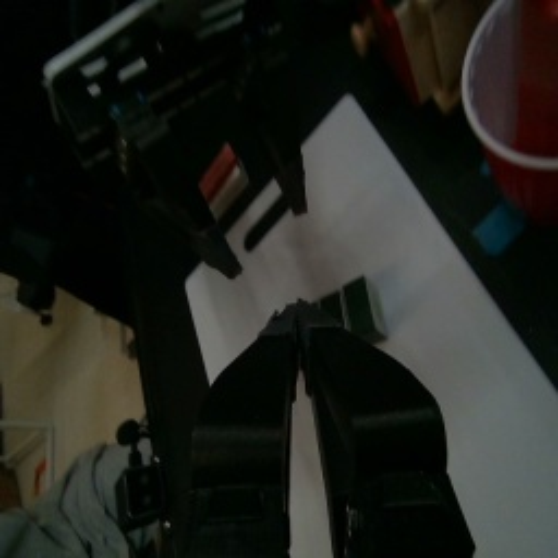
Say the depth of the roll located at (362, 308). Use centimeters. Roughly is fine. Don't use digits. twenty-nine centimetres
At what distance from the camera does the surface at (190, 393) appear, in centimeters? Roughly is fine. Don't use digits. forty-two centimetres
Which is farther from the spot the photo was taken from, the surface at (430, 280) or the surface at (44, 437)? the surface at (44, 437)
how far away is the surface at (57, 365) from the camera in this shot
Use centimeters. Roughly is fine. Don't use digits. two hundred twenty centimetres
I'd like the distance from the camera to the surface at (506, 426). Use centimeters. Roughly is fine. Don't use digits. twenty-four centimetres
